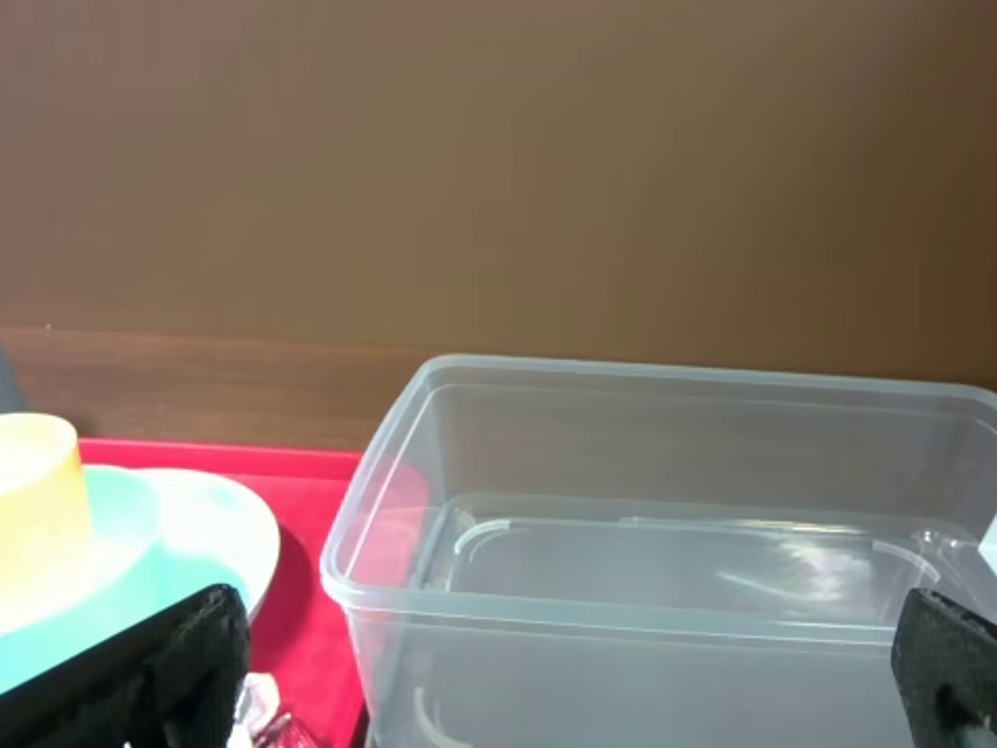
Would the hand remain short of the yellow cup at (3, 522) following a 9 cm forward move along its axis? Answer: yes
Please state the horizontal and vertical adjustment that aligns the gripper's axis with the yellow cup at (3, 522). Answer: left by 8.9 in; down by 3.6 in
